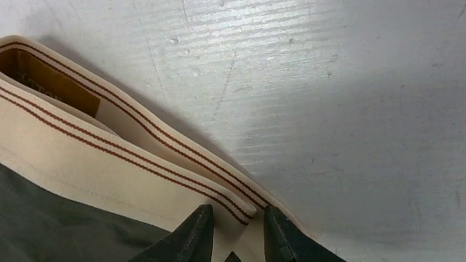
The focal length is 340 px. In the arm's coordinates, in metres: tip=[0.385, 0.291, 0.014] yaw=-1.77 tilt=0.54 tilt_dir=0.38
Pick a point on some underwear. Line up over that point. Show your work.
Underwear: at (41, 219)
Spot straight below the gripper: (233, 206)
Gap right in the picture ≈ -0.113 m
Gap up in the picture ≈ -0.029 m
Picture right, in the arm's axes = (cos(yaw), sin(yaw)) = (cos(-1.77), sin(-1.77)) = (-0.198, -0.980)
Picture up, in the arm's axes = (-sin(yaw), cos(yaw)) = (0.980, -0.198)
Move = gap right × picture right + gap up × picture up = -0.113 × (-0.198, -0.980) + (-0.029) × (0.980, -0.198) = (-0.006, 0.116) m
Target = tip + move = (0.385, 0.291) + (-0.006, 0.116) = (0.379, 0.407) m
Distance to move = √((-0.006)² + 0.116²) = 0.116 m
Already lined up (within 0.02 m)? 0.116 ≥ 0.02, so no
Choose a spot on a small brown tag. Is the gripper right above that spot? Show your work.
Small brown tag: at (47, 77)
Spot straight below the gripper: (233, 206)
Gap right in the picture ≈ -0.081 m
Gap up in the picture ≈ 0.052 m
Picture right, in the arm's axes = (cos(yaw), sin(yaw)) = (cos(-1.77), sin(-1.77)) = (-0.198, -0.980)
Picture up, in the arm's axes = (-sin(yaw), cos(yaw)) = (0.980, -0.198)
Move = gap right × picture right + gap up × picture up = -0.081 × (-0.198, -0.980) + 0.052 × (0.980, -0.198) = (0.067, 0.069) m
Target = tip + move = (0.385, 0.291) + (0.067, 0.069) = (0.452, 0.360) m
Distance to move = √(0.067² + 0.069²) = 0.096 m
Lined up (within 0.02 m)? 0.096 ≥ 0.02, so no
